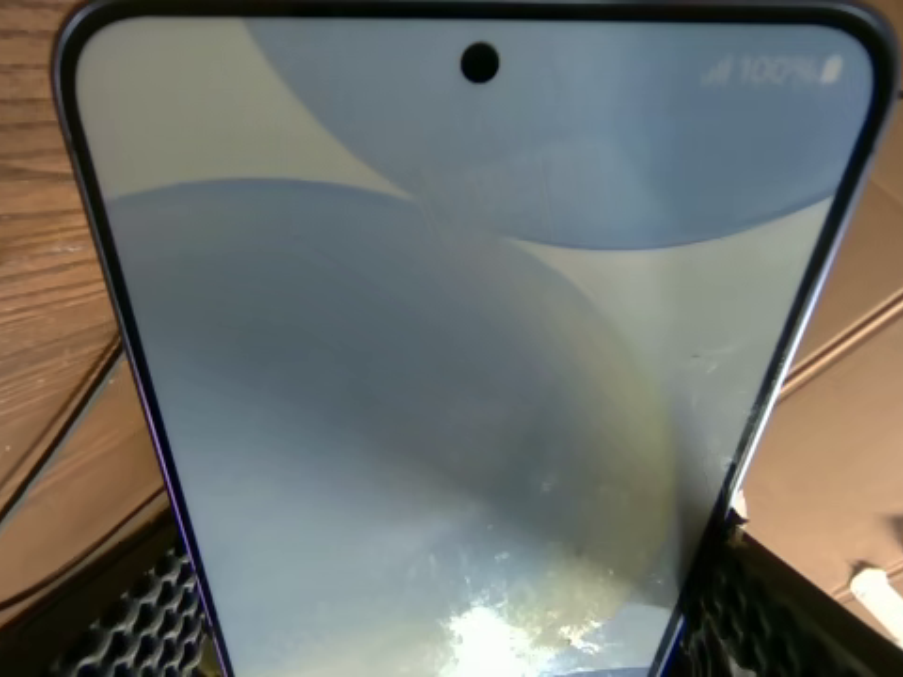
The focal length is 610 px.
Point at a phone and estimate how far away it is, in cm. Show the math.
Position in the image: (467, 217)
Endpoints: (124, 338), (795, 340)
Size in the image = √((795 - 124)² + (340 - 338)²) = 671 px
Physical size ≈ 7.5 cm
Depth = focal length · physical size / size in the image = 610 · 7.5 / 671 = 6.8 cm
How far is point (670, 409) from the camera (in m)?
0.073
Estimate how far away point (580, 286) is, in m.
0.065
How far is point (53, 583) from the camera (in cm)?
39.5
